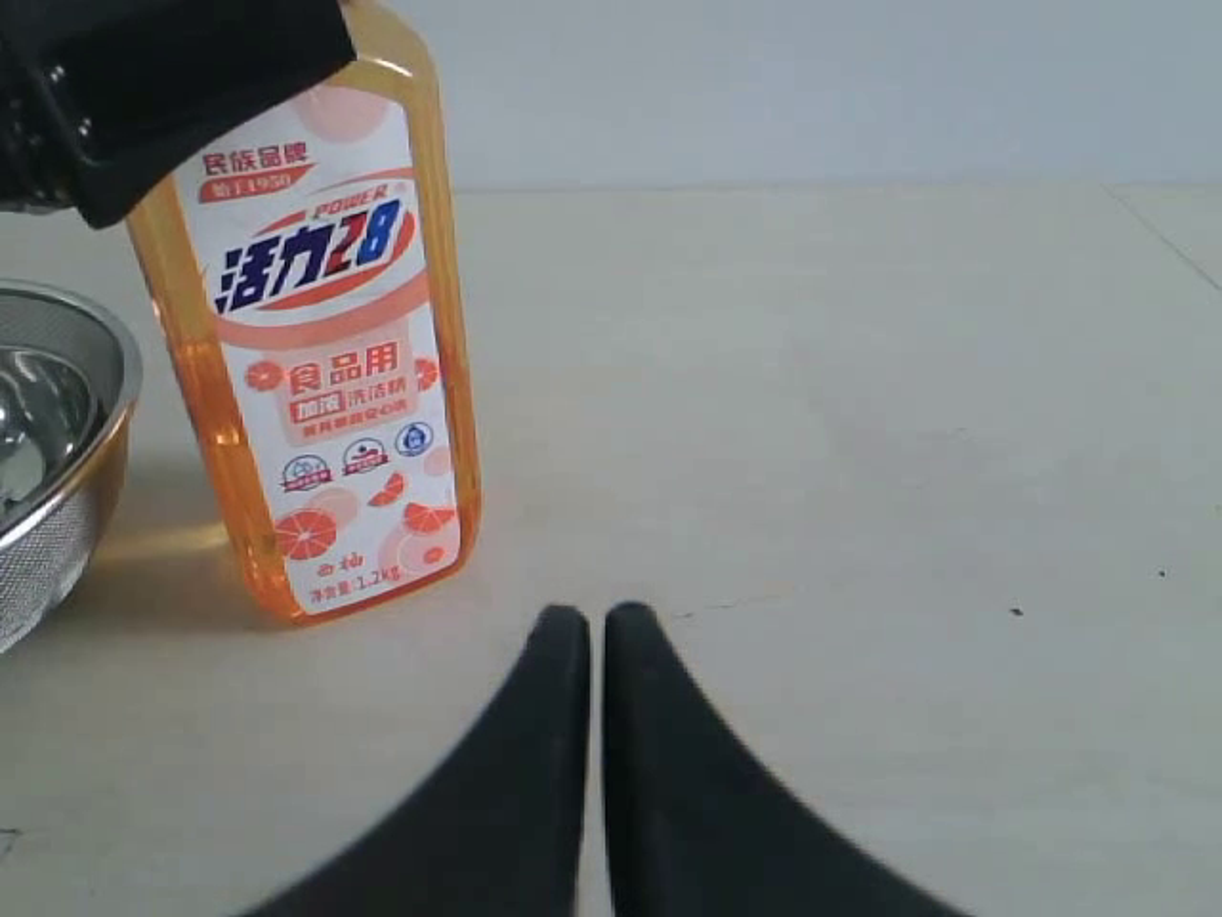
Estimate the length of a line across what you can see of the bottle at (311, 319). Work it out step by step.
True size ≈ 8.6 cm
Edge pixels: (175, 364), (458, 271)
Apparent size = √((458 - 175)² + (364 - 271)²) = 298 px
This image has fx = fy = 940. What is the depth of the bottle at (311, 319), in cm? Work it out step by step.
Depth = focal length · true size / apparent size = 940 · 8.6 / 298 = 27.1 cm
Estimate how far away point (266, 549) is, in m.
0.308
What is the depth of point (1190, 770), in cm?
28.7
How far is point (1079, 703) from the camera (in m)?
0.307
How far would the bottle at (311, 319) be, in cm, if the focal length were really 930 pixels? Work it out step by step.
Depth = focal length · true size / apparent size = 930 · 8.6 / 298 = 26.8 cm
